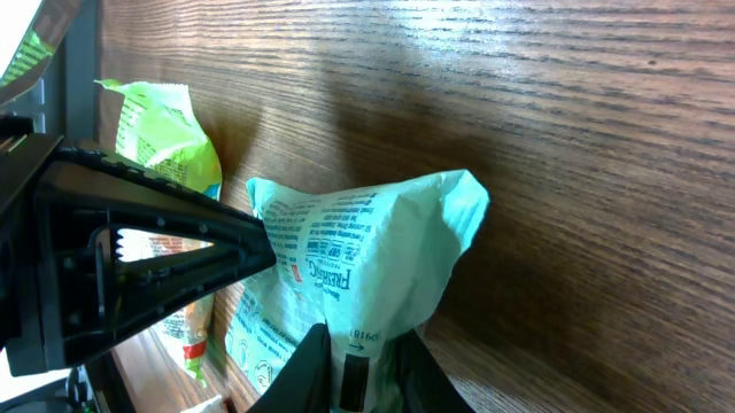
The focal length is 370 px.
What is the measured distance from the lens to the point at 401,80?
4.62 inches

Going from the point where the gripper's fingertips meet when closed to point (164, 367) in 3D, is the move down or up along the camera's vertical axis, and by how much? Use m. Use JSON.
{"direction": "down", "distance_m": 0.097}

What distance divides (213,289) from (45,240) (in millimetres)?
58

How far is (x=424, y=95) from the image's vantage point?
0.112 meters

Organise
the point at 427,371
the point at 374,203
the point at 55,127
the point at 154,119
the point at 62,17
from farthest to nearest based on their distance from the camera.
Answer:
1. the point at 55,127
2. the point at 154,119
3. the point at 62,17
4. the point at 374,203
5. the point at 427,371

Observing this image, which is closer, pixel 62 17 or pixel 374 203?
pixel 374 203

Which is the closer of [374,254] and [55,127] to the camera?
[374,254]

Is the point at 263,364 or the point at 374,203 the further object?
the point at 263,364

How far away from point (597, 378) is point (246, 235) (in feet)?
0.389

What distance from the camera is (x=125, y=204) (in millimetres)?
112

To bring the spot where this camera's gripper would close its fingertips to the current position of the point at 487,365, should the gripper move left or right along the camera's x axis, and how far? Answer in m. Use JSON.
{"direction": "right", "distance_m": 0.034}

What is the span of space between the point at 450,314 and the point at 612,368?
4.1 centimetres

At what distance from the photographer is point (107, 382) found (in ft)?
1.348

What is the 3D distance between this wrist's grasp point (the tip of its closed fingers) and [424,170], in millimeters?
52

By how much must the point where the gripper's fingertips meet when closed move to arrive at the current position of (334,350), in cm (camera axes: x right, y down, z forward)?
(-0.6, -0.3, -1.3)

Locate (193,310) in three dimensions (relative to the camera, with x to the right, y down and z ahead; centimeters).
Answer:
(-9.7, 6.0, 21.1)

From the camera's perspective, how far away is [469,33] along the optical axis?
100 millimetres

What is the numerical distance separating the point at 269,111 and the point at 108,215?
83 mm

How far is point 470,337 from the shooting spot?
0.345 ft

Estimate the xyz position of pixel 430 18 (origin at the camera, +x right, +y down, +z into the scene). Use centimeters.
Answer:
(1.9, -5.5, 10.9)

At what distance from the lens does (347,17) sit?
133mm

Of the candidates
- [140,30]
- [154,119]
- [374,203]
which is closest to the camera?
[374,203]

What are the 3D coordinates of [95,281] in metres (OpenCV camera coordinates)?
(-0.087, 0.025, 0.120)

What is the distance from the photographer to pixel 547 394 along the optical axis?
0.300ft

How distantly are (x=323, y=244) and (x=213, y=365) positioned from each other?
180mm

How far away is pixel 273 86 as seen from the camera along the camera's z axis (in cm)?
16.7

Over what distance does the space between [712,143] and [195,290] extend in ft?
0.507
